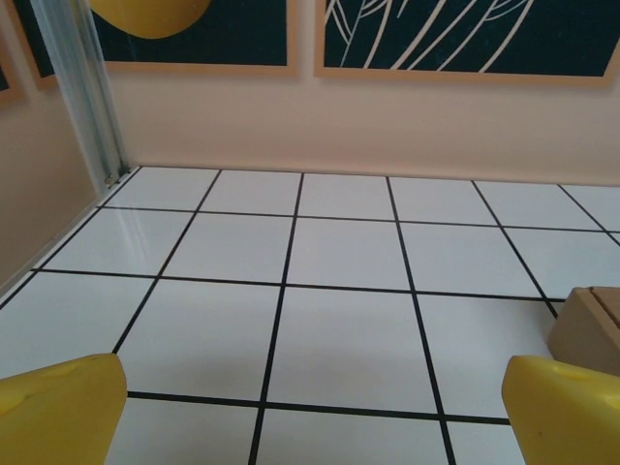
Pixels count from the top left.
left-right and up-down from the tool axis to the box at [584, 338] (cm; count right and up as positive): [15.4, -7.5]
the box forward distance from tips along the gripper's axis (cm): 9.7
